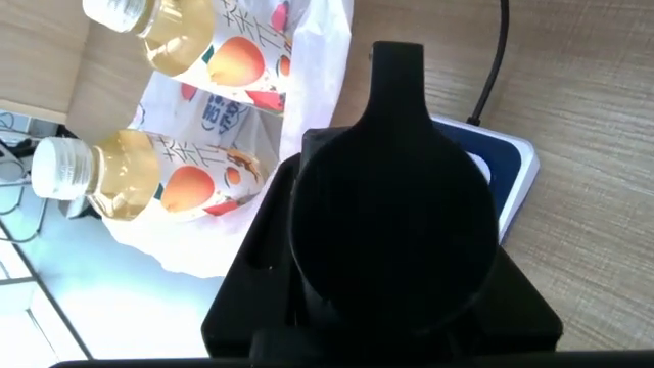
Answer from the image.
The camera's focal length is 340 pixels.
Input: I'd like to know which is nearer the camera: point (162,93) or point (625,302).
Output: Point (625,302).
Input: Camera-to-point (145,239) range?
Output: 298 mm.
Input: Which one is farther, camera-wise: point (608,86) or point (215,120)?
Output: Point (215,120).
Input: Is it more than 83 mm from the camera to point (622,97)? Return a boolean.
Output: True
